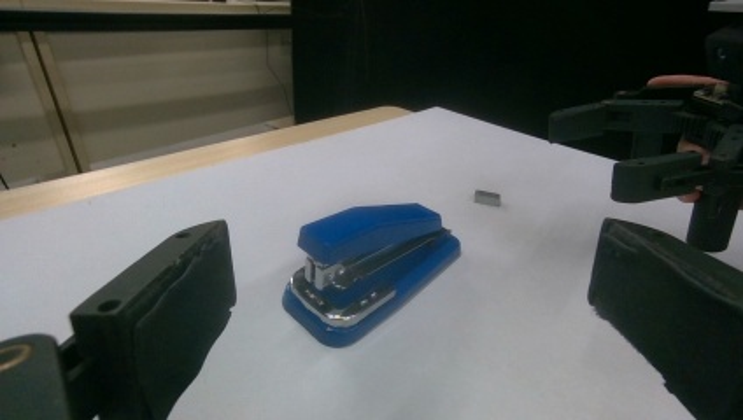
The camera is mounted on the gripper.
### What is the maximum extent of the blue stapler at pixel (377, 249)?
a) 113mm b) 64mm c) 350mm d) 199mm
a

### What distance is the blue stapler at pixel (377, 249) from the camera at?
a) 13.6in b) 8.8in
b

